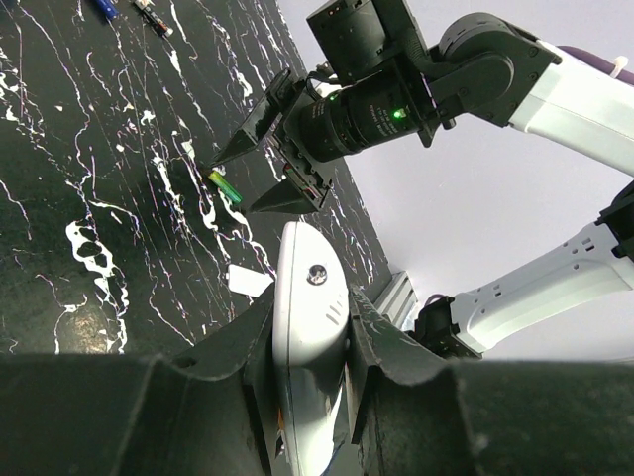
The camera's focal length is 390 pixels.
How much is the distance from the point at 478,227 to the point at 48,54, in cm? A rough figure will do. roughly 72 centimeters
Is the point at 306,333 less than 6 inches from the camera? yes
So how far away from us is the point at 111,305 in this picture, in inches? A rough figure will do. roughly 10 inches
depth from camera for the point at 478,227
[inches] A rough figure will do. roughly 30 inches
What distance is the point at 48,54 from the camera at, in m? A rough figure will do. roughly 0.29 meters
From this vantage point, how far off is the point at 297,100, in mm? roughly 358 millimeters
